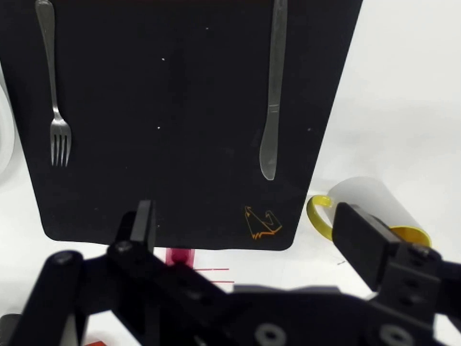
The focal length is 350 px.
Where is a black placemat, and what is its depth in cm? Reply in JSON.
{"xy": [164, 96], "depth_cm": 39.7}
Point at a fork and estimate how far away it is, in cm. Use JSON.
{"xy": [54, 92], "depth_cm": 39.6}
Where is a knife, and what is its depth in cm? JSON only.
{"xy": [274, 96], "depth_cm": 39.4}
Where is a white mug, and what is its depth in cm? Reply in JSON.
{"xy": [361, 196], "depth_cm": 43.2}
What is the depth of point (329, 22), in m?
0.351
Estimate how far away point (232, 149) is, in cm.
43.2
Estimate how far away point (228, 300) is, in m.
0.088
